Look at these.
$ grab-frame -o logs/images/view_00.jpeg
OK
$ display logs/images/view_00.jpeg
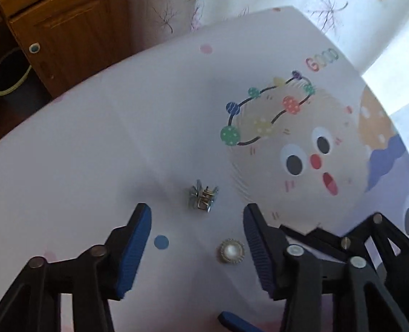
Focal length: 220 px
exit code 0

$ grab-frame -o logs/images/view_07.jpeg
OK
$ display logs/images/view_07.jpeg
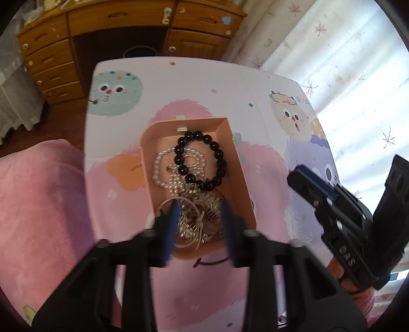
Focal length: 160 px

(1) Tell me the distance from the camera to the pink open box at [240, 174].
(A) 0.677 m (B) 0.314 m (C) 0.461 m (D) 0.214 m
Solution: D
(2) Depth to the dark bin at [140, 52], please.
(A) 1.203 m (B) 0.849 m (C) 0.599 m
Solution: B
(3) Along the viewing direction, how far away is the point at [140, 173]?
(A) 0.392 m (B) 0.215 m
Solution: B
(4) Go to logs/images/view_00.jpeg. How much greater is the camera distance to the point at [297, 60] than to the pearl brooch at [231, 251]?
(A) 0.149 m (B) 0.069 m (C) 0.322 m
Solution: B
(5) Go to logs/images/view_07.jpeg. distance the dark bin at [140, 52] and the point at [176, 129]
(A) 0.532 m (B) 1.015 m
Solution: B
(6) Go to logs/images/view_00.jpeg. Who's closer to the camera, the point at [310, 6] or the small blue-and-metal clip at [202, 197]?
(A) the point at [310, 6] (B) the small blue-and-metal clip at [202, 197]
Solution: B
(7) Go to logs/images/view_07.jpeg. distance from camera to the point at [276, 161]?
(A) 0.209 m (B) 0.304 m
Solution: B
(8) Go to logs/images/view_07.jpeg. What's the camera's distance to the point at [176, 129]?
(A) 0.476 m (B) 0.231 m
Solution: B
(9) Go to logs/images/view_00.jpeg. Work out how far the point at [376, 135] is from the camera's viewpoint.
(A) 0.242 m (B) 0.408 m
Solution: A
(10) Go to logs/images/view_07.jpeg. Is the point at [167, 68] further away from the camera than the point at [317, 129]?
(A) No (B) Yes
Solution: A
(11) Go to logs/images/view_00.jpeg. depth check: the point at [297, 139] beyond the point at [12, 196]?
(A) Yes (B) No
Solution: A
